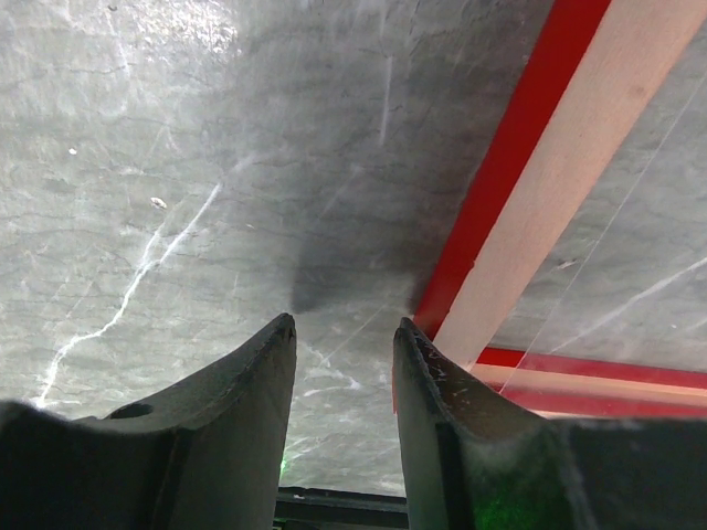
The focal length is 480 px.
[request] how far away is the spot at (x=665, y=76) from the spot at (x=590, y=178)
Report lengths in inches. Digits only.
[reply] 1.0
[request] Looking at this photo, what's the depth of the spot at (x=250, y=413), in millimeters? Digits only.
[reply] 90
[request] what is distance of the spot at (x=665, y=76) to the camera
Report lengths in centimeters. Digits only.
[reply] 9.7
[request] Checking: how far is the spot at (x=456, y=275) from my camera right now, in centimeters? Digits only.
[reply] 13.6
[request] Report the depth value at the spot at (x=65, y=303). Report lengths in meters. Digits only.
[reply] 0.155
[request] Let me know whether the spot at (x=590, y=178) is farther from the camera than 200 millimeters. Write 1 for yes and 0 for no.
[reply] 0
